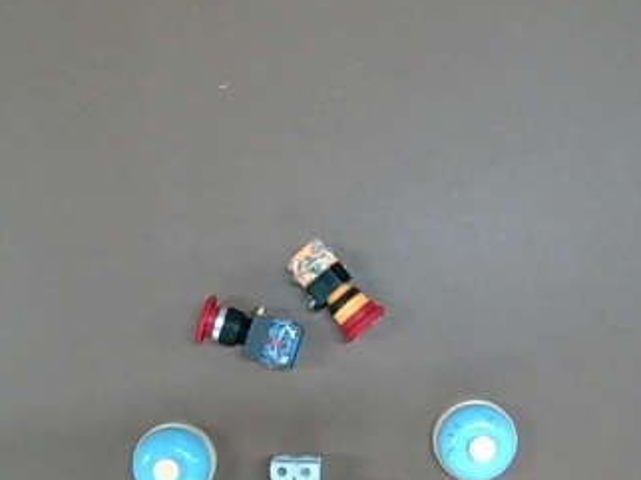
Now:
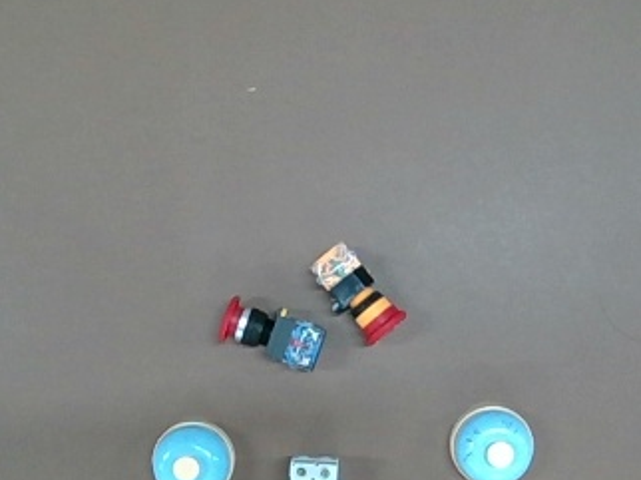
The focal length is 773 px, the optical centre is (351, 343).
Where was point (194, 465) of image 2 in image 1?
[174, 467]
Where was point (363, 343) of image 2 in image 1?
[342, 340]
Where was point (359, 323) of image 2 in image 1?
[337, 320]
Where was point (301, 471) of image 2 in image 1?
[282, 470]
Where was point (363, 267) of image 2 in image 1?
[339, 263]
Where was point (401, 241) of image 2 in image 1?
[377, 236]
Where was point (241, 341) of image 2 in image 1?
[219, 341]
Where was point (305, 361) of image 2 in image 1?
[283, 359]
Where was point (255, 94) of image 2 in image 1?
[227, 91]
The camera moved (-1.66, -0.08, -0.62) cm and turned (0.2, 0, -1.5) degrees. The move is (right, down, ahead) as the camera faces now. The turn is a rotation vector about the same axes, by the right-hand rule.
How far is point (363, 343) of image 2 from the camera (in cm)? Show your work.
In image 1: (342, 340)
Lens distortion: small
Without the rotation = (342, 340) rotated by (-0.2, 0, 1.5) degrees = (342, 342)
Shift in x = 342 - 363 = -21 px
Pixels from centre = 342 - 351 = -9 px
Depth = (focal length · move right - pixels from centre · move ahead) / shift = (773 · (-1.66) - (-9) · (-0.62)) / (-21) = (-1283.18 - 5.58) / (-21) = -1288.76 / (-21) = 61.4 cm
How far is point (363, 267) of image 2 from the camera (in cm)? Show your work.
In image 1: (339, 263)
Lens distortion: small
Without the rotation = (339, 263) rotated by (-0.2, 0, 1.5) degrees = (341, 265)
Shift in x = 341 - 363 = -22 px
Pixels from centre = 341 - 351 = -10 px
Depth = (focal length · move right - pixels from centre · move ahead) / shift = (773 · (-1.66) - (-10) · (-0.62)) / (-22) = (-1283.18 - 6.2) / (-22) = -1289.38 / (-22) = 58.6 cm
